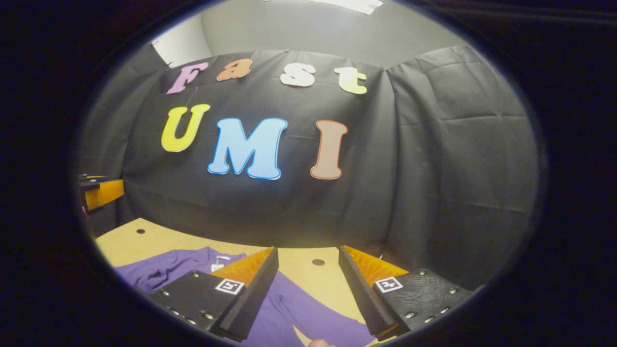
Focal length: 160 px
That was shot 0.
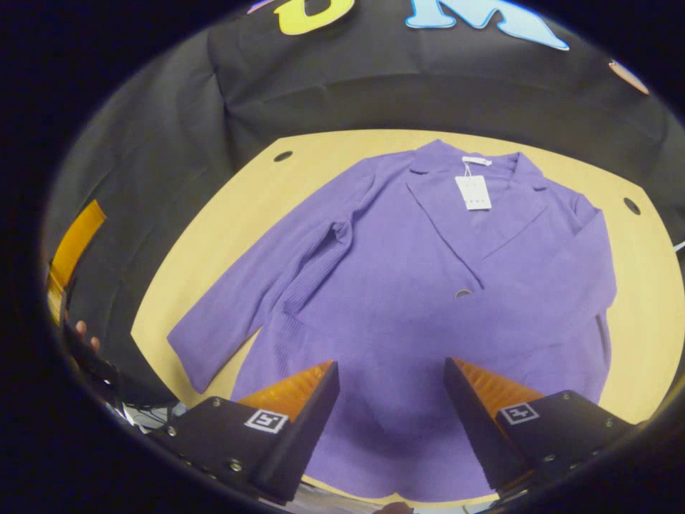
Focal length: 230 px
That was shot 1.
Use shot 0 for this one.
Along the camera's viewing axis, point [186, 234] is 50.5 cm out.
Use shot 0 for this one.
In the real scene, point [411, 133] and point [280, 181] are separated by 73.3 cm, point to point.
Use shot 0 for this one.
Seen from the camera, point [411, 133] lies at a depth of 67.4 cm.
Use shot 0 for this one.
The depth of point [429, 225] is 49.9 cm.
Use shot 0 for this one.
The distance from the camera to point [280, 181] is 66.6 cm.
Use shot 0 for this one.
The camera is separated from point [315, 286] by 37.9 cm.
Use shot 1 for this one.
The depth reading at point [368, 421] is 14.7 cm.
